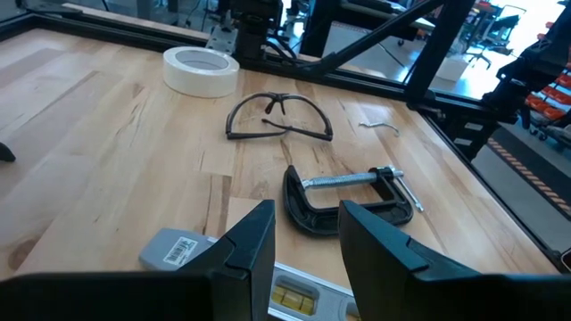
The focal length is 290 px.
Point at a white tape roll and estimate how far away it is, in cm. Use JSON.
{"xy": [201, 69], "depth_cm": 42.3}
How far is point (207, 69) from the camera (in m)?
0.462
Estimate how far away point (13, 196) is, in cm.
23.0
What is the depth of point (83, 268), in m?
0.199
